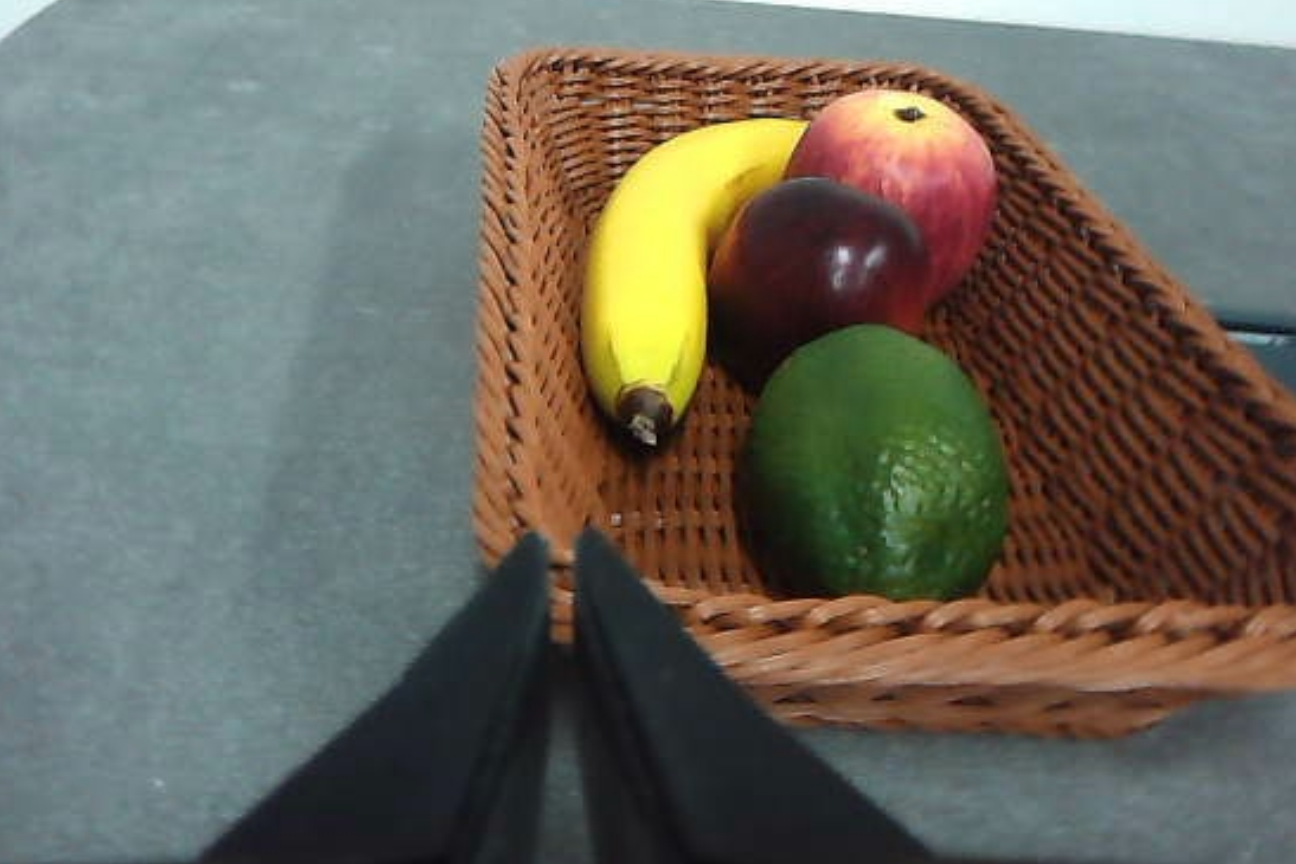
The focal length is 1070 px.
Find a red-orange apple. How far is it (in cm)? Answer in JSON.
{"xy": [896, 159], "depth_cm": 33.7}
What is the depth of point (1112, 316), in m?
0.309
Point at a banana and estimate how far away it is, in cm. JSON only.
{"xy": [657, 263], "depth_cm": 31.2}
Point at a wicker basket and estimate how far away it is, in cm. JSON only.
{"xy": [541, 446], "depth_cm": 23.4}
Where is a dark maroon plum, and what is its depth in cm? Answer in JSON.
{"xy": [820, 263], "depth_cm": 29.7}
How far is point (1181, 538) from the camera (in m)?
0.263
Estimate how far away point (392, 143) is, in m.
0.487
